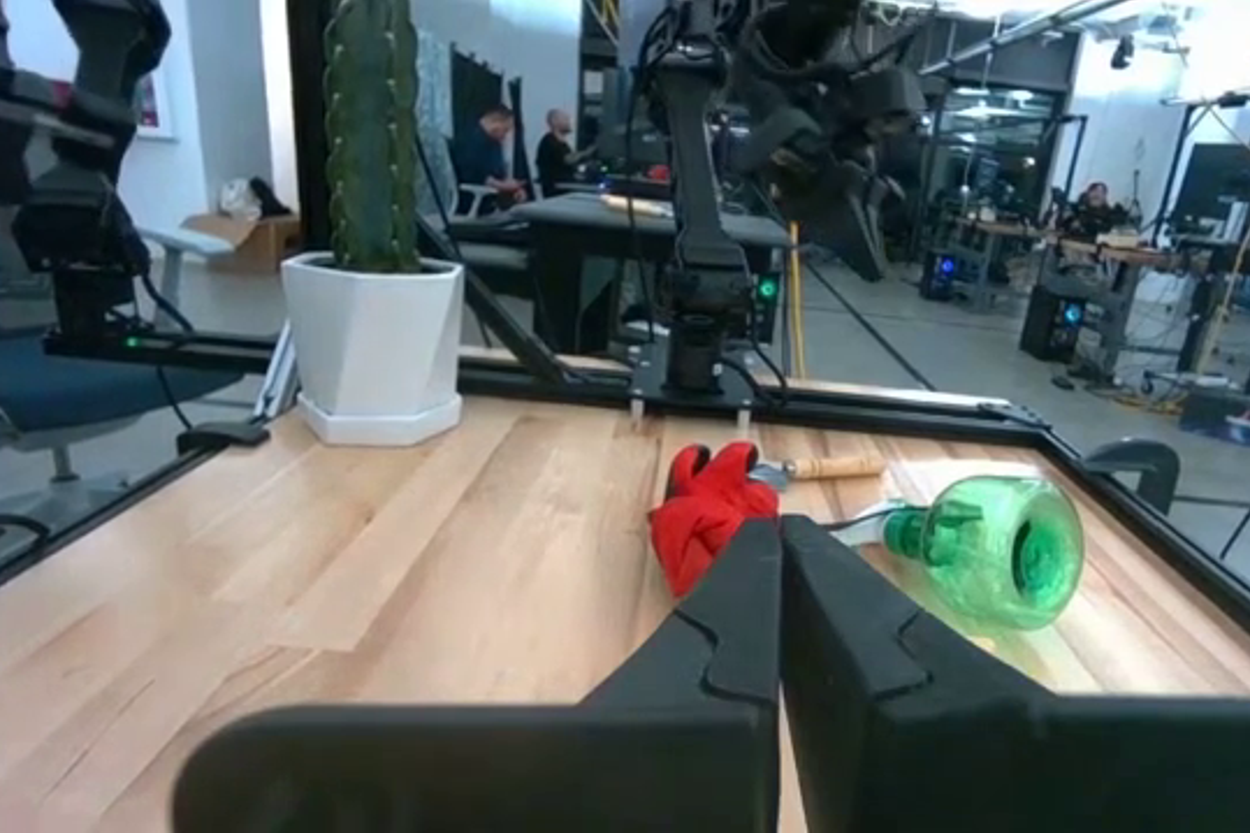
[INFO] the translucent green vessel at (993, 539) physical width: 3.5 inches
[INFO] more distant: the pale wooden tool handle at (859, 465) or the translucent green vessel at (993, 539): the pale wooden tool handle
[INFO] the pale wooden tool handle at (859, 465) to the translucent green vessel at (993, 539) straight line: 9.7 inches
